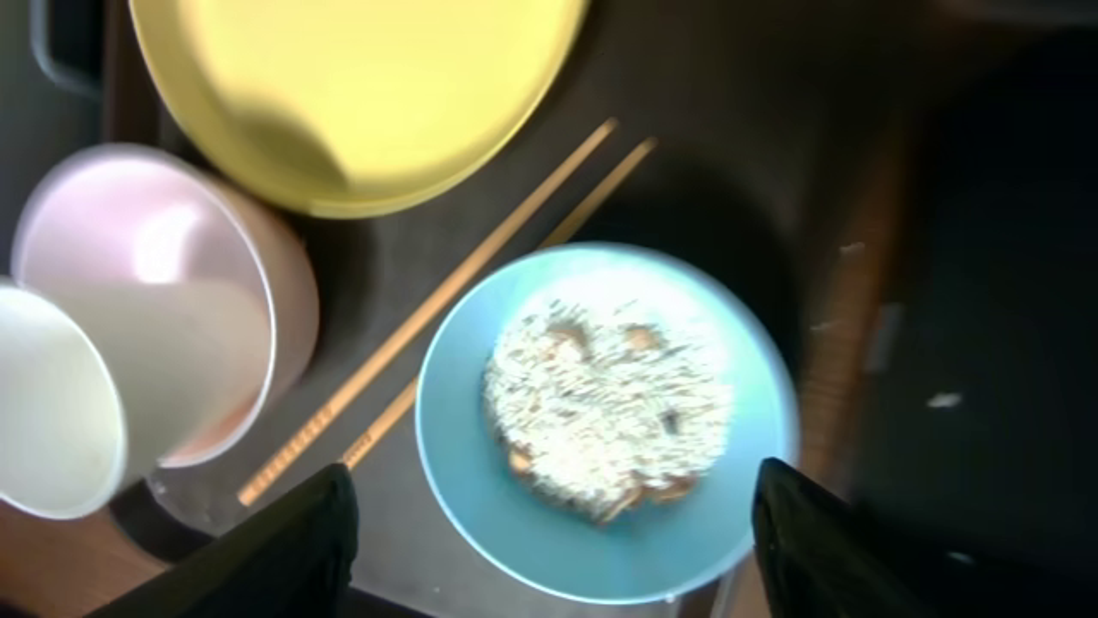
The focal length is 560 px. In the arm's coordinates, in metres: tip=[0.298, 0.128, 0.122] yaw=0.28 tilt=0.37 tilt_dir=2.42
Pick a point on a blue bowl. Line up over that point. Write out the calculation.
Blue bowl: at (635, 560)
Where the gripper would land: (608, 364)
Error right in the picture ≈ 0.012 m
Error up in the picture ≈ -0.068 m
Picture right, in the arm's axes = (cos(yaw), sin(yaw)) = (cos(0.28), sin(0.28)) = (0.961, 0.276)
Picture up, in the arm's axes = (-sin(yaw), cos(yaw)) = (-0.276, 0.961)
Move = error right · picture right + error up · picture up = 0.012 · (0.961, 0.276) + (-0.068) · (-0.276, 0.961) = (0.030, -0.062) m
Target = tip + move = (0.298, 0.128) + (0.030, -0.062) = (0.328, 0.066) m
Distance to move = √(0.030² + (-0.062)²) = 0.069 m
Lined up to begin with (within 0.02 m)? 0.069 ≥ 0.02, so no
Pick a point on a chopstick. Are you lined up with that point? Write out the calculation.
Chopstick: at (265, 478)
Where the gripper would land: (608, 364)
Error right in the picture ≈ -0.165 m
Error up in the picture ≈ -0.069 m
Picture right, in the arm's axes = (cos(yaw), sin(yaw)) = (cos(0.28), sin(0.28)) = (0.961, 0.276)
Picture up, in the arm's axes = (-sin(yaw), cos(yaw)) = (-0.276, 0.961)
Move = error right · picture right + error up · picture up = -0.165 · (0.961, 0.276) + (-0.069) · (-0.276, 0.961) = (-0.140, -0.112) m
Target = tip + move = (0.298, 0.128) + (-0.140, -0.112) = (0.158, 0.016) m
Distance to move = √((-0.140)² + (-0.112)²) = 0.179 m
Lined up (within 0.02 m)? 0.179 ≥ 0.02, so no
